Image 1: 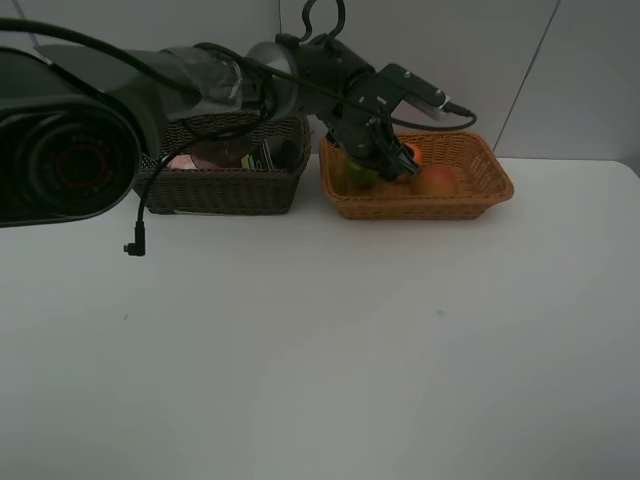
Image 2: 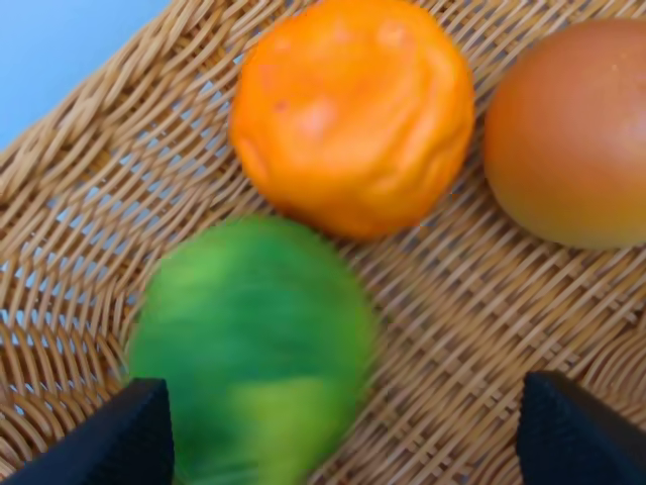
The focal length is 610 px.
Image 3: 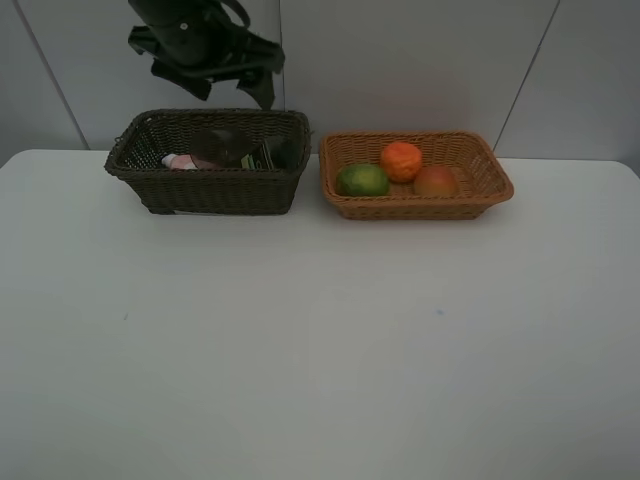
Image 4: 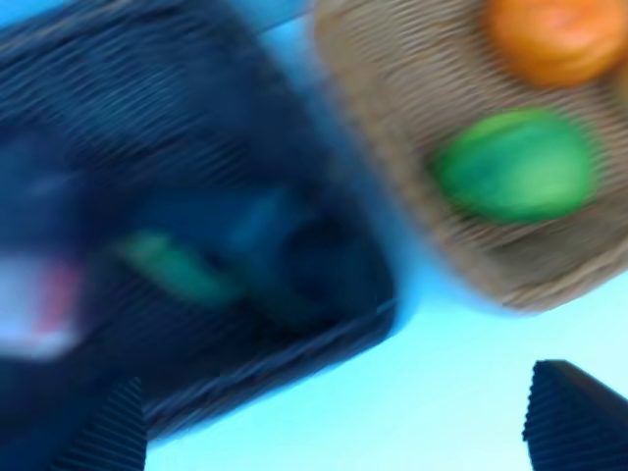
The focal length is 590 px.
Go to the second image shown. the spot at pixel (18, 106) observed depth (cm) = 24.6
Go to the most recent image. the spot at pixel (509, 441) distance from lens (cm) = 30.8
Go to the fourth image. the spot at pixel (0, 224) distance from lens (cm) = 30.2
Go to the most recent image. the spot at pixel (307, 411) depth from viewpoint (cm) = 30.6
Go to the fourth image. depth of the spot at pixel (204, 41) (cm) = 34.7
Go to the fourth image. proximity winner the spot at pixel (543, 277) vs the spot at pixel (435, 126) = spot at pixel (543, 277)
